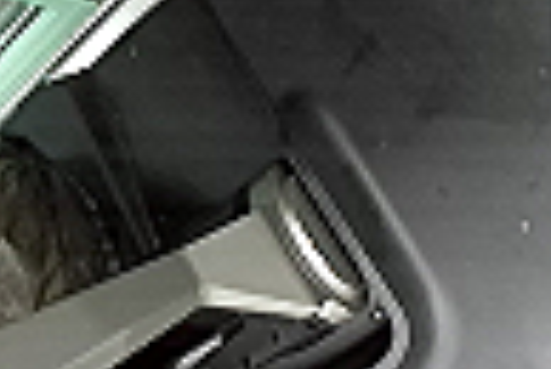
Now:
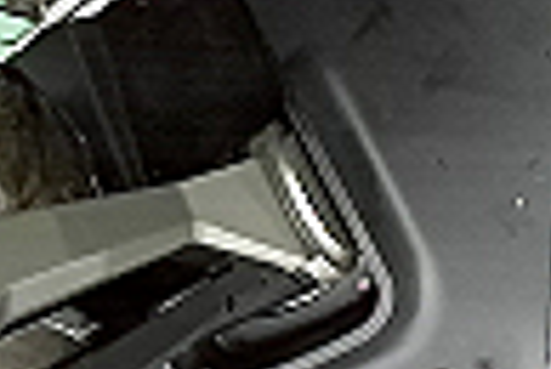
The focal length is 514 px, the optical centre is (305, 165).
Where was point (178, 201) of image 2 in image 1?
[185, 267]
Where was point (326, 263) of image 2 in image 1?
[337, 305]
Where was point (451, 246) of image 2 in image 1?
[461, 275]
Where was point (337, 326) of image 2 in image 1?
[354, 365]
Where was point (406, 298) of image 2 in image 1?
[421, 329]
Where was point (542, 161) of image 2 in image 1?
[542, 183]
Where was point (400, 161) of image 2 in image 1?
[401, 193]
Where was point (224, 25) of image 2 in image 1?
[216, 71]
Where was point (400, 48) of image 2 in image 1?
[390, 81]
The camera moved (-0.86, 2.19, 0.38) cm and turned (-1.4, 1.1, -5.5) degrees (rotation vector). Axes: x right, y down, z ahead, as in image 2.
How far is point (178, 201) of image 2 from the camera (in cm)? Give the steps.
Match in image 1: (185, 267)
Lens distortion: small
With the camera's turn undone = (185, 267) rotated by (1.4, -1.1, 5.5) degrees = (166, 242)
Disparity in y = 242 − 201 = 41 px
Pixels from centre = 242 − 165 = 77 px
Depth = (focal length × move down − pixels from centre × move ahead) ÷ disparity = (514 × 2.19 − 77 × 0.38) ÷ 41 = (1125.66 − 29.26) ÷ 41 = 1096.4 ÷ 41 = 26.7 cm
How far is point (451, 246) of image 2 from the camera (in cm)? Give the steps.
Match in image 1: (461, 275)
Lens distortion: small
With the camera's turn undone = (461, 275) rotated by (1.4, -1.1, 5.5) degrees = (439, 275)
Disparity in y = 275 − 246 = 29 px
Pixels from centre = 275 − 165 = 110 px
Depth = (focal length × move down − pixels from centre × move ahead) ÷ disparity = (514 × 2.19 − 110 × 0.38) ÷ 29 = (1125.66 − 41.8) ÷ 29 = 1083.86 ÷ 29 = 37.4 cm
